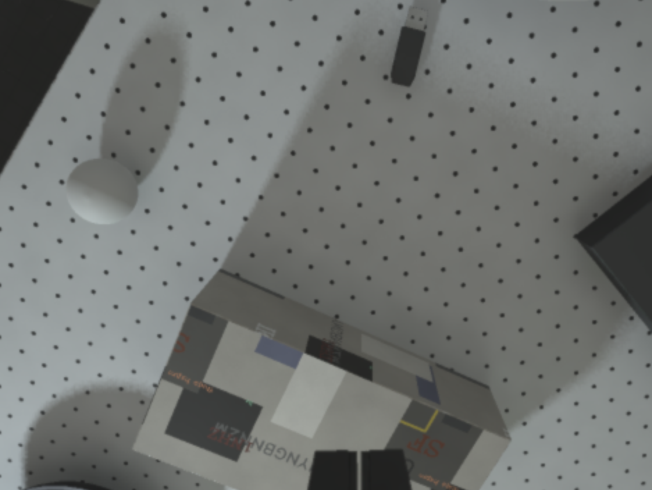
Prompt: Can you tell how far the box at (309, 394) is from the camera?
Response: ~0.341 metres

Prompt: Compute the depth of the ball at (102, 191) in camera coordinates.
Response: ~0.348 metres

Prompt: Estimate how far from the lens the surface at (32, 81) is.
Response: ~1.017 metres

